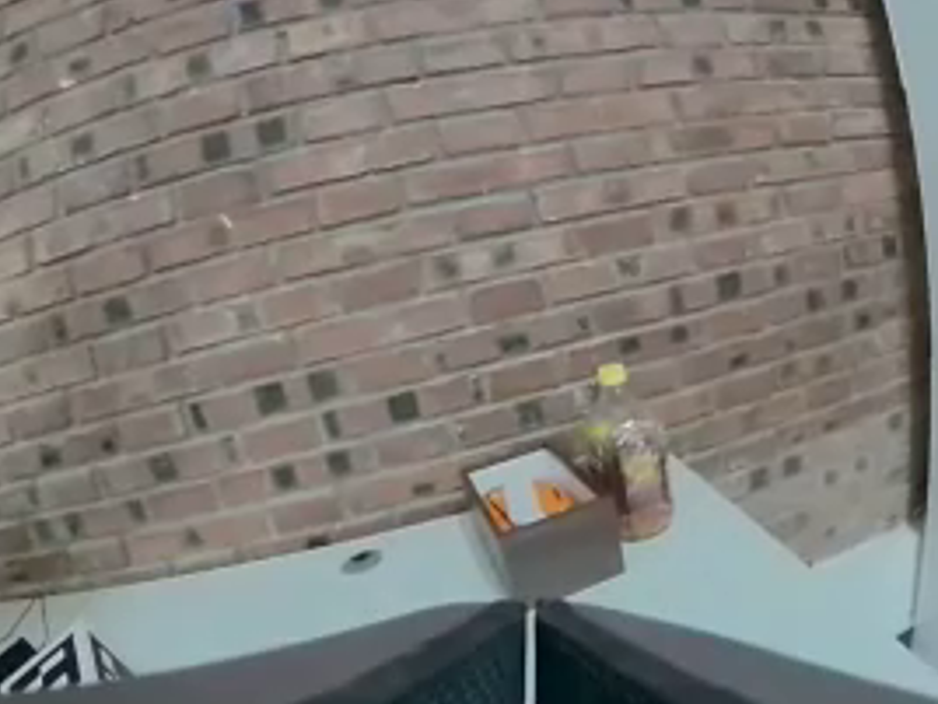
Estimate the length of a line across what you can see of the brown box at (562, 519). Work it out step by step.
Real size: about 12.9 cm
Edges: (491, 543), (614, 502)
Size in the image = sqrt((614 - 491)^2 + (543 - 502)^2) = 130 px
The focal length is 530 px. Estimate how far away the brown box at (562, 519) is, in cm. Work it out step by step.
Depth = focal length * real size / size in the image = 530 * 12.9 / 130 = 52.6 cm
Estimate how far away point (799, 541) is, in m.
0.948
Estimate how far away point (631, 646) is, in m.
0.087
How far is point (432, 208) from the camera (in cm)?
70.0
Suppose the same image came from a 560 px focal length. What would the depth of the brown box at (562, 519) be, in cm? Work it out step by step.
Depth = focal length * real size / size in the image = 560 * 12.9 / 130 = 55.6 cm
